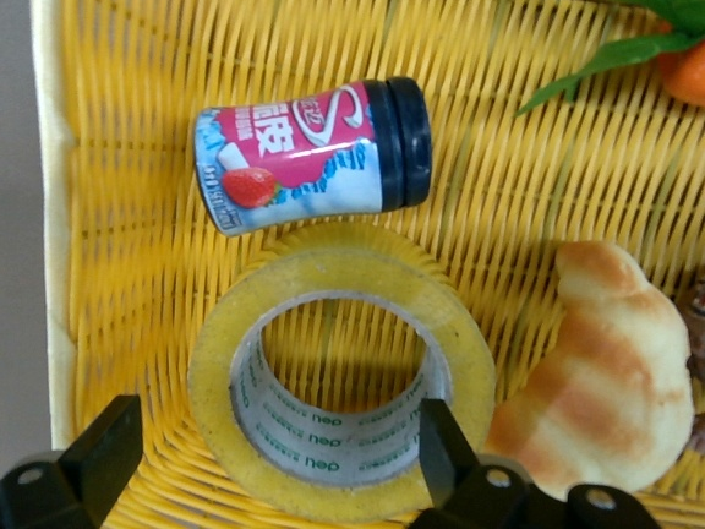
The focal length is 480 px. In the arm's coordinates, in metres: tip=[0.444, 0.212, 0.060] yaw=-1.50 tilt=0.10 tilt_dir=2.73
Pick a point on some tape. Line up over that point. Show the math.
Tape: pixel (340, 372)
Going straight down, the gripper lands at: (298, 337)
Error right in the image ≈ 0.020 m
Error up in the image ≈ -0.017 m
Image right, in the arm's axes = (cos(yaw), sin(yaw)) = (cos(-1.50), sin(-1.50)) = (0.071, -0.997)
Image up, in the arm's axes = (-sin(yaw), cos(yaw)) = (0.997, 0.071)
Move = error right × image right + error up × image up = 0.020 × (0.071, -0.997) + (-0.017) × (0.997, 0.071) = (-0.016, -0.021) m
Goal = tip + move = (0.444, 0.212) + (-0.016, -0.021) = (0.428, 0.191) m
Distance to move = √((-0.016)² + (-0.021)²) = 0.026 m
Lined up before moving (within 0.02 m)? 0.026 ≥ 0.02, so no
